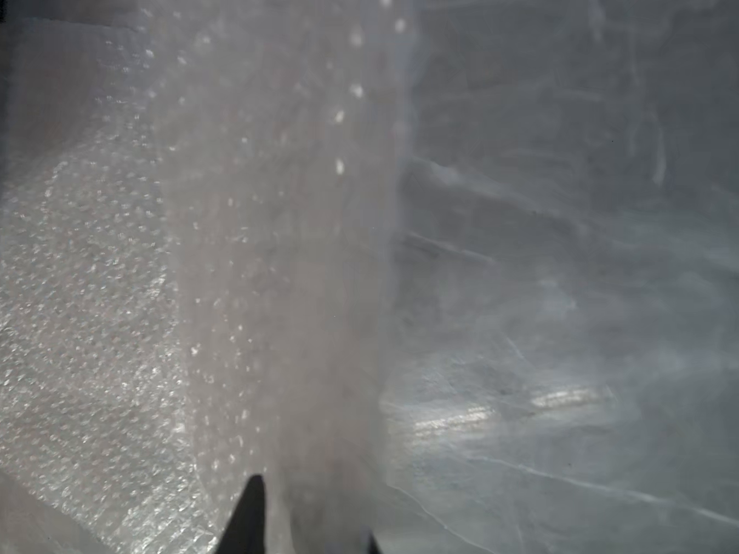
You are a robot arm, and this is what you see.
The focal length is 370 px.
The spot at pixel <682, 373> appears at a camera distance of 18.7cm.
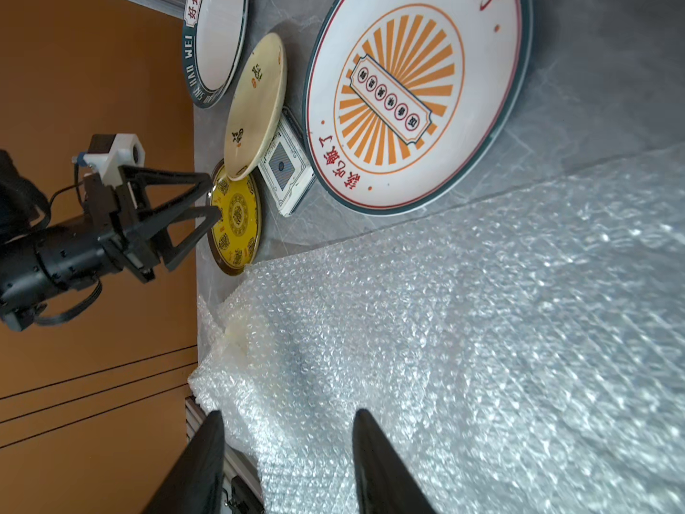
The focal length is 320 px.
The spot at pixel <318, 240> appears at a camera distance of 33.1cm.
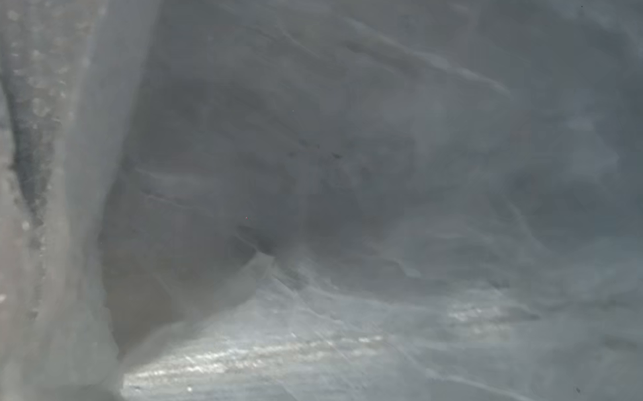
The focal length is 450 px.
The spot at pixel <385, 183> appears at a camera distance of 16.7cm.
